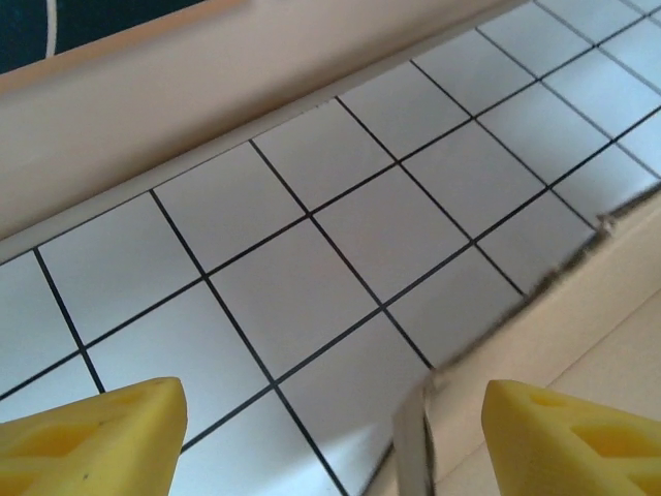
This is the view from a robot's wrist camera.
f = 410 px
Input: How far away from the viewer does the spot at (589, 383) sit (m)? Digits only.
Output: 0.295
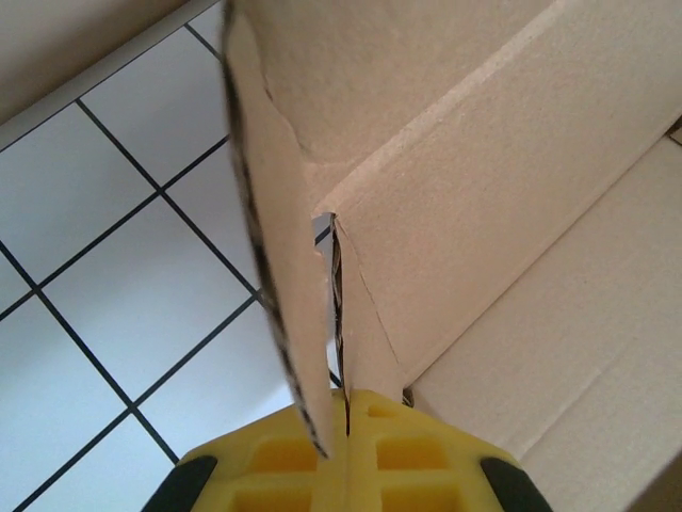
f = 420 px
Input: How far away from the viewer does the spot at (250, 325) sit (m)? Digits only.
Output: 0.269
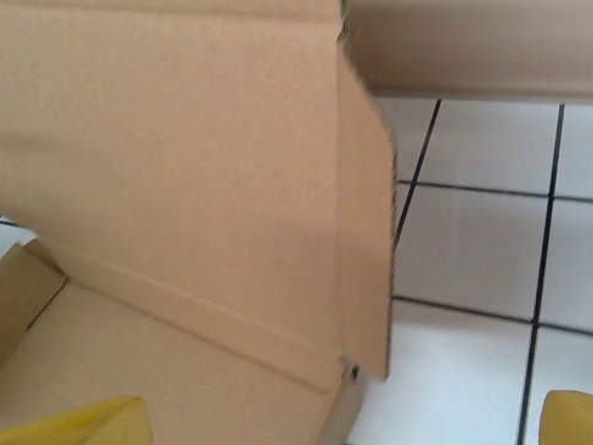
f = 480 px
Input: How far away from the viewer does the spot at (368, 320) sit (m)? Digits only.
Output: 0.208
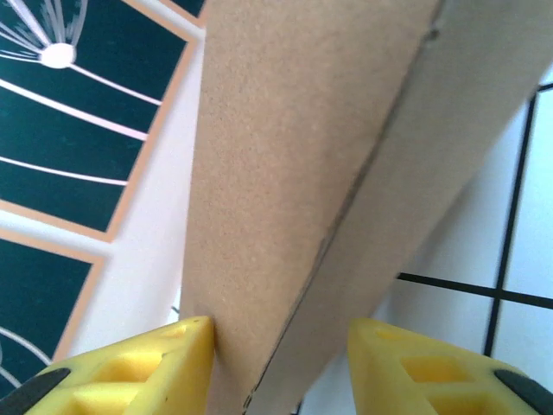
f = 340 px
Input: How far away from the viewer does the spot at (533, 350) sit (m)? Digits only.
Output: 0.126
